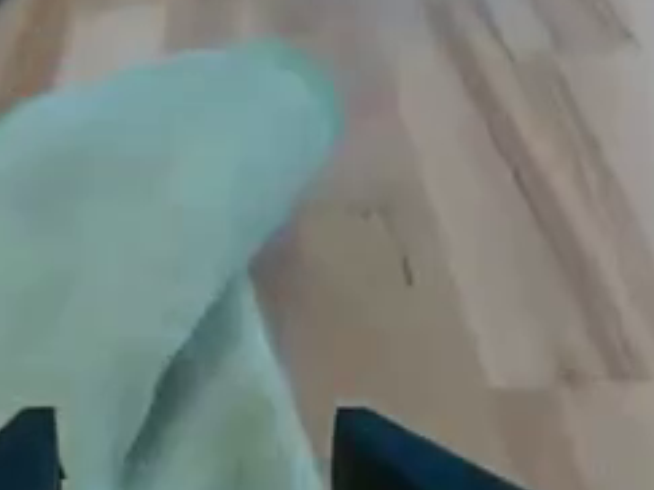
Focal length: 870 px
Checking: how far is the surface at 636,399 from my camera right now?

around 23.2 cm

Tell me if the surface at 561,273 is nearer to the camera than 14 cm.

no

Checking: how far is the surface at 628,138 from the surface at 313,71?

around 11.6 cm

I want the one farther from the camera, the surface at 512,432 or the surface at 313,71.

the surface at 313,71

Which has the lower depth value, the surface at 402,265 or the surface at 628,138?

the surface at 402,265

